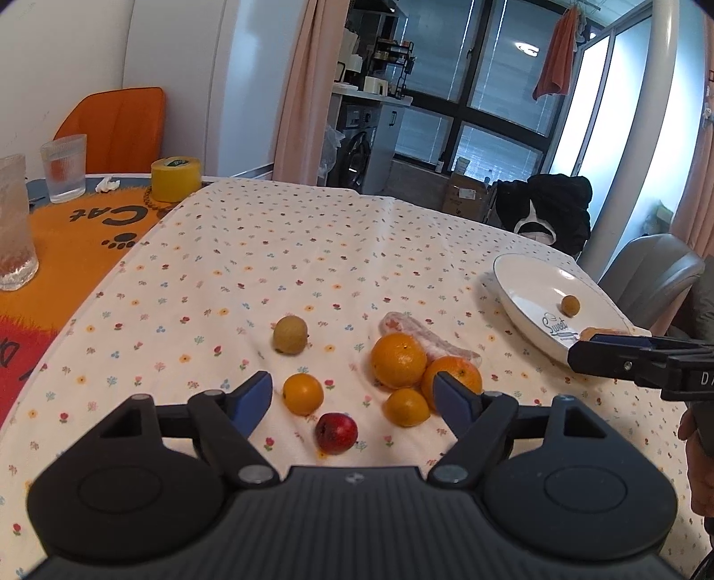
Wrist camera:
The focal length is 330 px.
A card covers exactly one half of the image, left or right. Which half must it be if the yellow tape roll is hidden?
Left
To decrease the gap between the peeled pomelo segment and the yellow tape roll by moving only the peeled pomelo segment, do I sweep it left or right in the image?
Left
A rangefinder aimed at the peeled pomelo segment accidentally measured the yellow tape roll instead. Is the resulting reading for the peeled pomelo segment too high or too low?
Too high
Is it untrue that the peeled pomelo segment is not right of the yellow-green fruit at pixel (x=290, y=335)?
Yes
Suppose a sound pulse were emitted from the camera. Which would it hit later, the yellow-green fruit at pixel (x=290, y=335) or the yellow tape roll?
The yellow tape roll
